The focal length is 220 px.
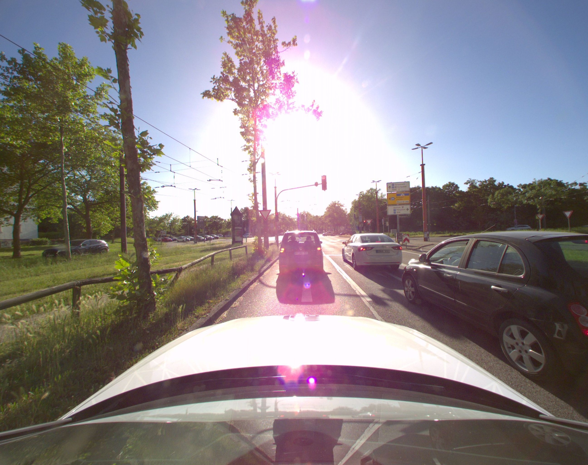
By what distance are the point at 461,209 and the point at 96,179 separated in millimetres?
88072

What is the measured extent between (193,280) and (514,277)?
5.56 meters

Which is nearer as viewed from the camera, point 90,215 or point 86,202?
point 86,202

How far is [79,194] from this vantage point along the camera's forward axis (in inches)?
907

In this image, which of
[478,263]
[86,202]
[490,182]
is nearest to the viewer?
[478,263]

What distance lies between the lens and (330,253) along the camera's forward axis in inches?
616

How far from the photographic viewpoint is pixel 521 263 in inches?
96.4

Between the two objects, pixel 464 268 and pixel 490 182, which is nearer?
pixel 464 268

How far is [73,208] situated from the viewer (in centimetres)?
2857

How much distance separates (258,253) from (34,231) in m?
53.5

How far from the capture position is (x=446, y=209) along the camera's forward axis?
58.4 m

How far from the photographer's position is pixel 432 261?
4.07m

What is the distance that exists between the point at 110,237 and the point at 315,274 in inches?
2564

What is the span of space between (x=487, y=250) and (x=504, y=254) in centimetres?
25

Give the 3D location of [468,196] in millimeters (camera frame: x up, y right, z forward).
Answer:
(10175, 50346, 65119)

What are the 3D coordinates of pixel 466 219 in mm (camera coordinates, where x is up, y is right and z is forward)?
(3195, 47476, 61937)

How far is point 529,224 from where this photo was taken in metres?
47.4

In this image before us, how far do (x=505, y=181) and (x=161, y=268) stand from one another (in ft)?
256

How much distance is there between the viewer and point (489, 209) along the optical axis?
200 ft

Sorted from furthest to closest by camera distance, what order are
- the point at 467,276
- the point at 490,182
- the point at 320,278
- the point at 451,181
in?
the point at 451,181
the point at 490,182
the point at 320,278
the point at 467,276

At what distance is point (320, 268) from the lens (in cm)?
854

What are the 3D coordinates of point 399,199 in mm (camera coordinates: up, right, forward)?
(3100, 10169, 22073)

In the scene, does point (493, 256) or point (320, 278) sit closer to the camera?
point (493, 256)
